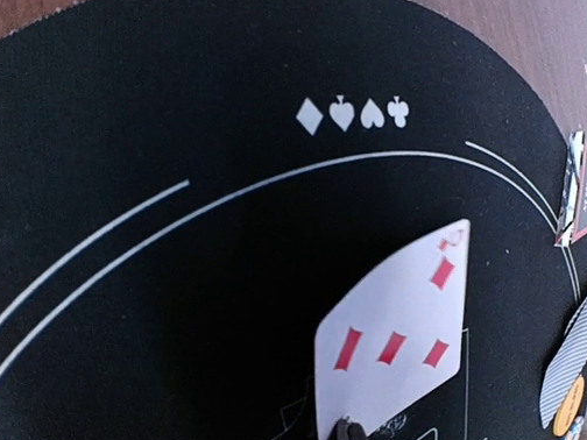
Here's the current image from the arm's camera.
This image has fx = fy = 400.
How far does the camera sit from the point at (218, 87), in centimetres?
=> 8.5 centimetres.
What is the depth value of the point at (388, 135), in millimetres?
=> 111 millimetres.
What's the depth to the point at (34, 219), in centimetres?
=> 6.6 centimetres.
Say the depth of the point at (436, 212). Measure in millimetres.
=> 123 millimetres.
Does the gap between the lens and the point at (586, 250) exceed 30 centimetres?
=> Nope.
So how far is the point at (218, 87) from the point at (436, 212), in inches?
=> 3.1 inches.
